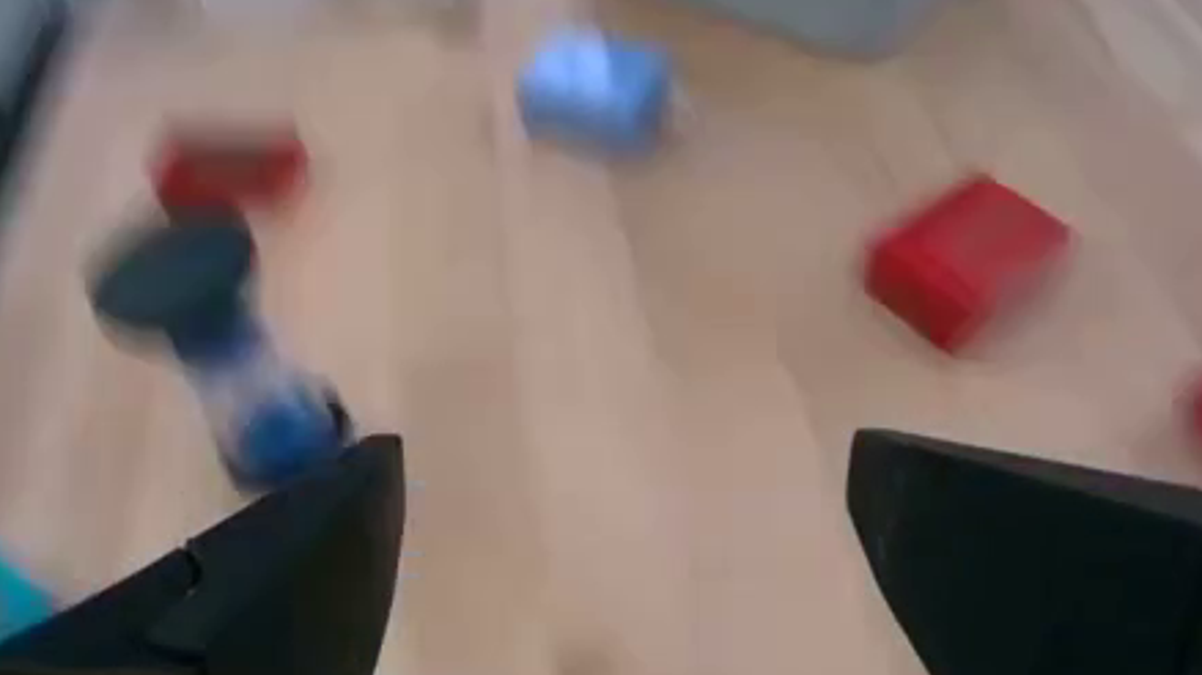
<question>If the image were rotated 180 degrees, which side of the dark round cap seen at [168, 283] would the red block seen at [961, 259] be on, right or left?</question>
<answer>Left</answer>
<question>If the camera swivels sideways, in which direction, right or left, is the dark round cap seen at [168, 283] lost before it is ever centred?</question>
<answer>Right</answer>
<question>After a horizontal flip (left swapped with right), which half of the image would the red block seen at [961, 259] be in, left or right?</question>
<answer>Left</answer>
